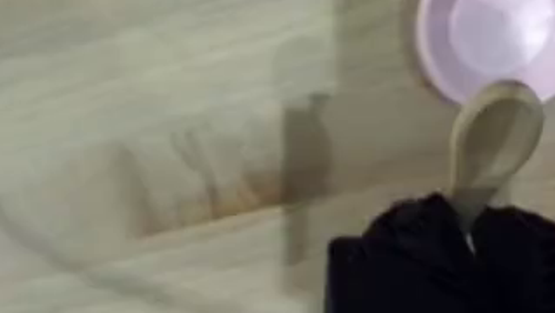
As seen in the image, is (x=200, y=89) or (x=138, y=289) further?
(x=138, y=289)

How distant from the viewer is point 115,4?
275 millimetres

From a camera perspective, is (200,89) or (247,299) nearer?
(200,89)

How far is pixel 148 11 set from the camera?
276 millimetres

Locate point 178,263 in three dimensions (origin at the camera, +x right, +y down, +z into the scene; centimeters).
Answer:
(-4.7, 5.1, 30.5)

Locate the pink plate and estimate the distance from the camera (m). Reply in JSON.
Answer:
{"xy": [508, 11], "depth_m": 0.273}

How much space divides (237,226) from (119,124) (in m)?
0.071

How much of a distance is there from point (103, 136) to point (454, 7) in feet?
0.541

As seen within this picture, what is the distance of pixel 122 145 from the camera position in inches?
11.42

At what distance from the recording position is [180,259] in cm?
30.4

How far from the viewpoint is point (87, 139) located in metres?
0.289

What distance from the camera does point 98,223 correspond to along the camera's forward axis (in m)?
0.299

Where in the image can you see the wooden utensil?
(494,143)

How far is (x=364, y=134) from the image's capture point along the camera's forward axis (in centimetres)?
29.0

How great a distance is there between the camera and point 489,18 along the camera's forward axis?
0.897 ft

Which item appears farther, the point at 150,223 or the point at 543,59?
the point at 150,223

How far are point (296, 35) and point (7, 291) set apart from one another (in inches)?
7.15

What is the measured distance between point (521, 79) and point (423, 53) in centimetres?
4.7

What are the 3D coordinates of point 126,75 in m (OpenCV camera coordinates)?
(-0.066, -0.035, 0.282)
